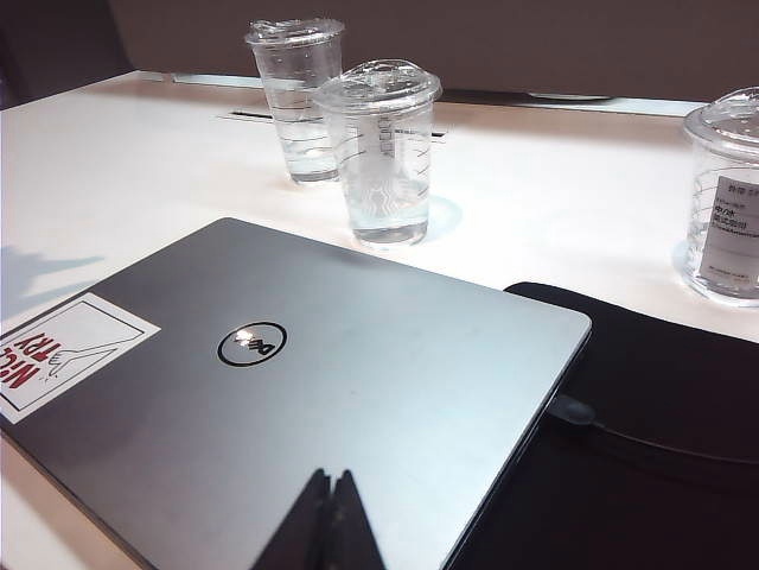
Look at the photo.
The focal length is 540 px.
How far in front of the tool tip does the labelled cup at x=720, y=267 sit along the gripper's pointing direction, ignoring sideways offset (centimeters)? 22.8 centimeters.
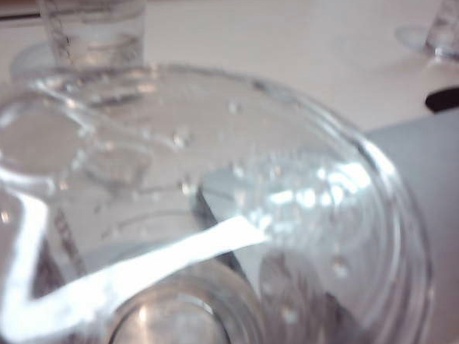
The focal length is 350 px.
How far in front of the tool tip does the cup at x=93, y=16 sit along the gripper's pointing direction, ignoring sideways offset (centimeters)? 20.0 centimeters.
